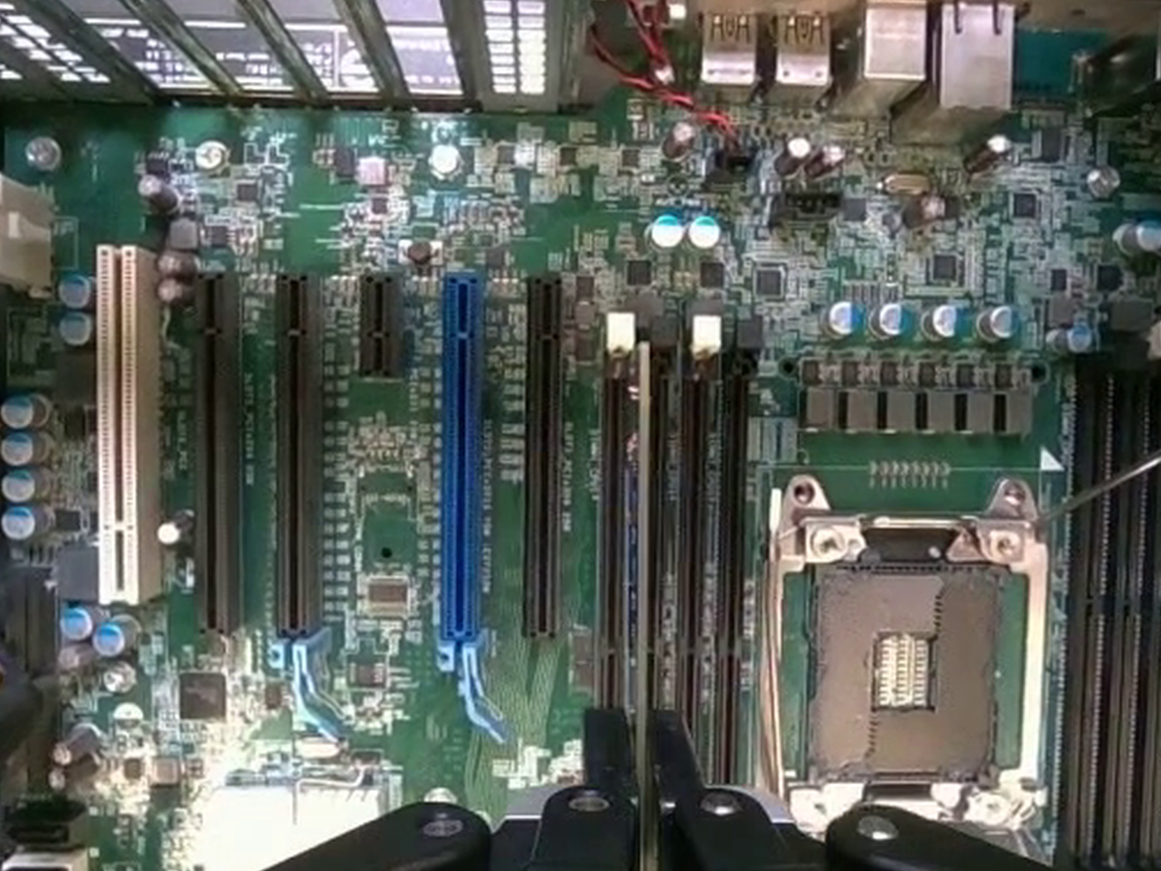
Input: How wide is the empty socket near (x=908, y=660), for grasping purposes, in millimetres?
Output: 46 millimetres
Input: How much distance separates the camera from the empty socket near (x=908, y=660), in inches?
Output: 9.3 inches
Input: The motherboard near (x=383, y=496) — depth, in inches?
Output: 9.2 inches
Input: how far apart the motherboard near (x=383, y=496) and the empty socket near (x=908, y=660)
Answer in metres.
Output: 0.143 metres
